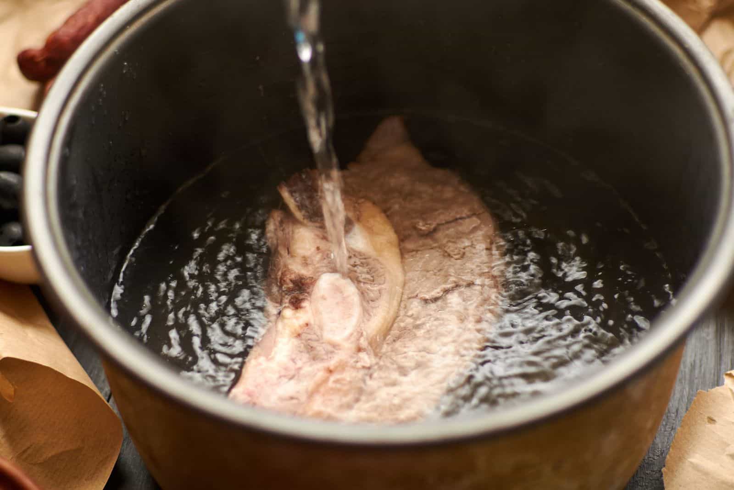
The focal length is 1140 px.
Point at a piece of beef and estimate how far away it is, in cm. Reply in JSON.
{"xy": [425, 300], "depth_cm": 45.2}
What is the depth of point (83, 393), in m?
0.459
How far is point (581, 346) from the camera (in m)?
0.438
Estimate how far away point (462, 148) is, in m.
0.524
